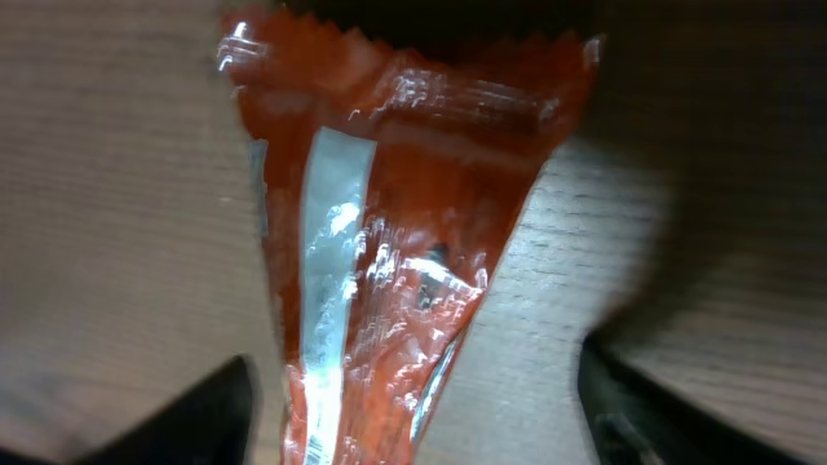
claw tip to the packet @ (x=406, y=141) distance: 6.0 cm.
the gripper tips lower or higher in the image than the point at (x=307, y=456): Higher.
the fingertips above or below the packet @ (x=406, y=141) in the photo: Below.
